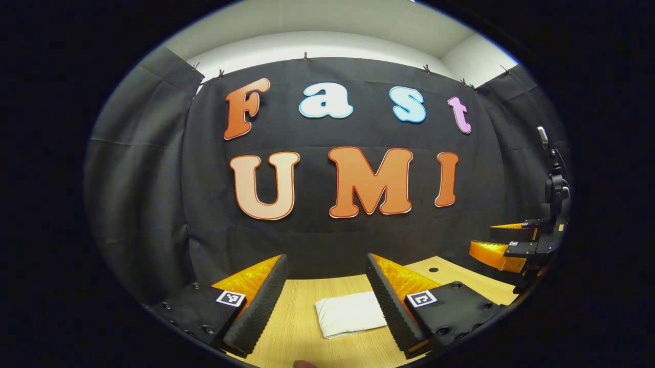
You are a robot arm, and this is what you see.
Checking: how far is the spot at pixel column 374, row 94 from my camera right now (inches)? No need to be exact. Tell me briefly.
Depth: 22 inches.
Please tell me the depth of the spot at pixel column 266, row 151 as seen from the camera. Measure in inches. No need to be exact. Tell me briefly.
Approximately 23 inches.
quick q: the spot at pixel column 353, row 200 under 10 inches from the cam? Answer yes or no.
No
